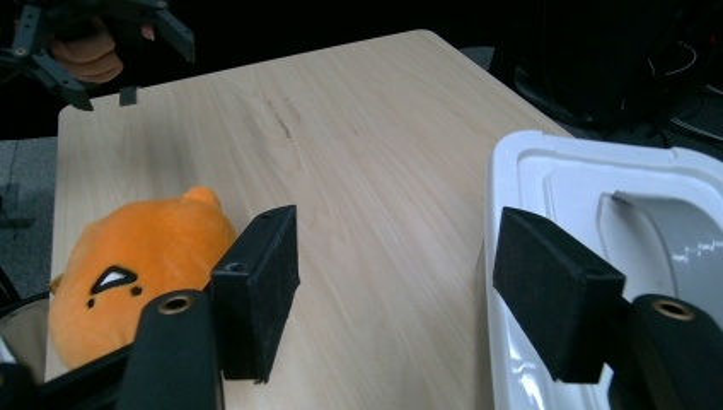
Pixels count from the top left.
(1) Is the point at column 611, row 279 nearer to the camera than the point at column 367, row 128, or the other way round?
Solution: the point at column 611, row 279
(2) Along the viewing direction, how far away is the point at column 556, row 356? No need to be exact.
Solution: 7 cm
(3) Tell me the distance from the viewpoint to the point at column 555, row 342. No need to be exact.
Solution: 8 cm
